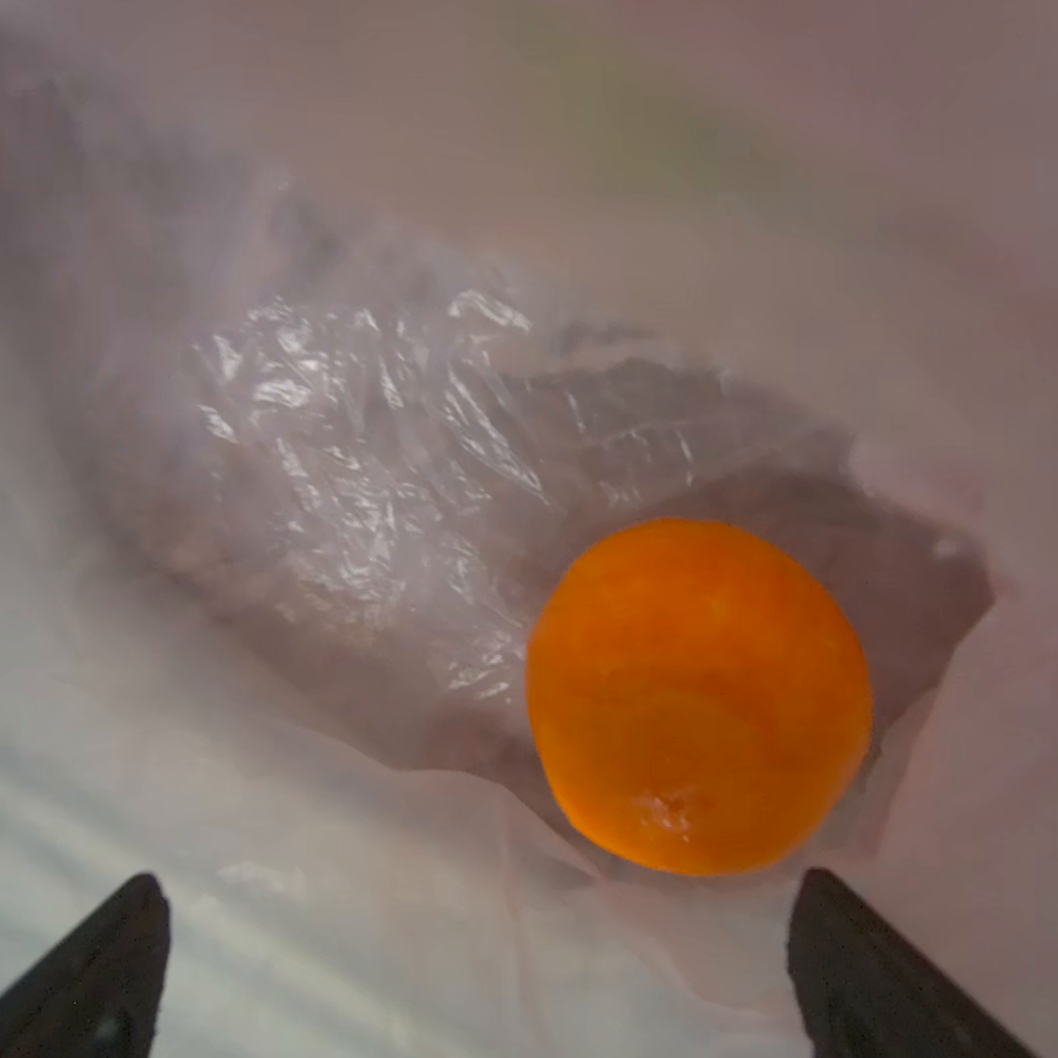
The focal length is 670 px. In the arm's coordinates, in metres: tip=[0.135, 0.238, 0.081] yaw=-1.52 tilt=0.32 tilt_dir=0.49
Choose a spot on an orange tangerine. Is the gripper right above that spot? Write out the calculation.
Orange tangerine: pixel (697, 694)
Going straight down, the gripper lands at: (523, 707)
Gap right in the image: about 0.034 m
Gap up in the image: about 0.018 m
Image right, in the arm's axes = (cos(yaw), sin(yaw)) = (cos(-1.52), sin(-1.52)) = (0.051, -0.999)
Image up, in the arm's axes = (-sin(yaw), cos(yaw)) = (0.999, 0.051)
Move = gap right * image right + gap up * image up = 0.034 * (0.051, -0.999) + 0.018 * (0.999, 0.051) = (0.020, -0.033) m
Target = tip + move = (0.135, 0.238) + (0.020, -0.033) = (0.155, 0.205) m
Length of the move = sqrt(0.020^2 + (-0.033)^2) = 0.039 m
Lined up (within 0.02 m)? 0.039 >= 0.02, so no
